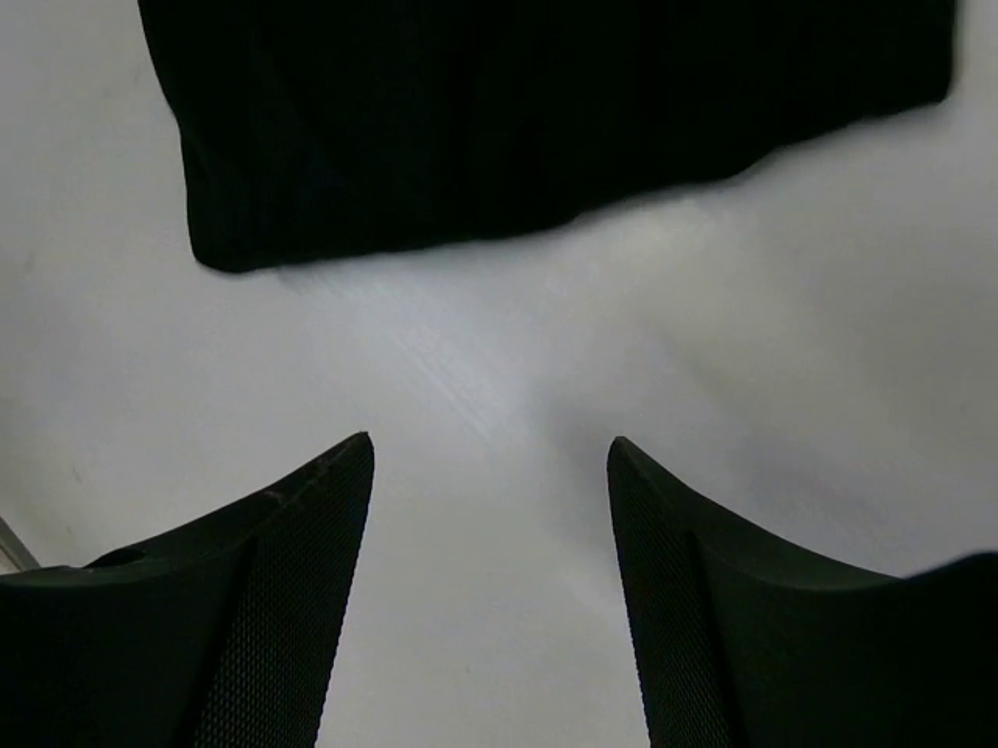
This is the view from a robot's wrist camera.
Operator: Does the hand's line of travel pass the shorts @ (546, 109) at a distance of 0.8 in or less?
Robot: no
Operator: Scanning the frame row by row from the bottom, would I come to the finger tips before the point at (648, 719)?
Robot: no
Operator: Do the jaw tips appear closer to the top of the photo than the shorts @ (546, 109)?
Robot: no
